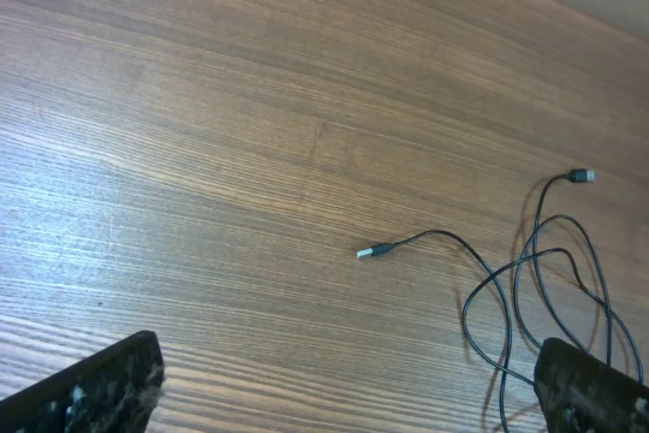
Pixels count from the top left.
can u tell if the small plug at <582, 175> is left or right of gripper I'm going with right.
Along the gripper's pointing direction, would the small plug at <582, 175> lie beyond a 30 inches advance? no
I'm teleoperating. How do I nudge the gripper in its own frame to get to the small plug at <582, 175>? You'd move 10.3 inches to the right, 3.1 inches down and 13.7 inches forward.
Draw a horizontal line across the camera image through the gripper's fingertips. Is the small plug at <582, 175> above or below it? In the camera image, the small plug at <582, 175> is above the gripper's fingertips.
